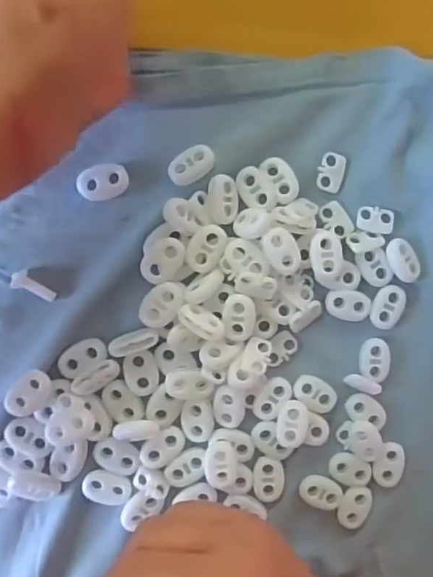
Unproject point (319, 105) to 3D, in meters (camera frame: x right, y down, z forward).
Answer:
(0.050, -0.086, 0.244)

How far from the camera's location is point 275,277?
9.63 inches

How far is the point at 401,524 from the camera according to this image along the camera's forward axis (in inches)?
9.87

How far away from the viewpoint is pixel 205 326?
0.775ft

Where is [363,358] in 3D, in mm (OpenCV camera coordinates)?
(74, 35, 248)

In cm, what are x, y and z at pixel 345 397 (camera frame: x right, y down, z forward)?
(6.5, 5.4, 25.0)

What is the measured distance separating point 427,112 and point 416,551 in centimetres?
22.1

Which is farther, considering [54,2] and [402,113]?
[402,113]

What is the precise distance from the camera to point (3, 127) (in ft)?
0.602

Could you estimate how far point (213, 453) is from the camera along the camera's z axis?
24.7 centimetres

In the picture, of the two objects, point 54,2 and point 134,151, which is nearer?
point 54,2

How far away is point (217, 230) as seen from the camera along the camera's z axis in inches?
9.48

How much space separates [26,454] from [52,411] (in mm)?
24

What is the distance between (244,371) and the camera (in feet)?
0.792

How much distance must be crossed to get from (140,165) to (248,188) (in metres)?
0.051

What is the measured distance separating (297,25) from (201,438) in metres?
0.202

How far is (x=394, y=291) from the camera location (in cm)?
24.4

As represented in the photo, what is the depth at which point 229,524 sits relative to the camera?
8.29 inches

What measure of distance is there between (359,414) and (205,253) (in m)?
0.109

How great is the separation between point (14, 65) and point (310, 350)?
16.3 cm
